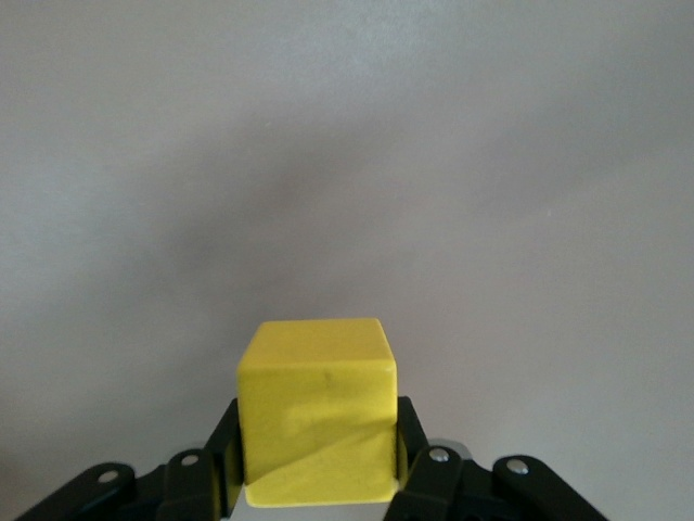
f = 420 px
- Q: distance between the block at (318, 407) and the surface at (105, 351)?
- Approx. 299 mm
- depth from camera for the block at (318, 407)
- Approx. 138 mm
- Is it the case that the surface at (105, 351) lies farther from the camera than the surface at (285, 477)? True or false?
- True
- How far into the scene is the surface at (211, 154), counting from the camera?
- Approx. 302 mm
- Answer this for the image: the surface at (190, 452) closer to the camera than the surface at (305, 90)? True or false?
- True
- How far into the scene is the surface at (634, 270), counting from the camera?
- Approx. 359 mm
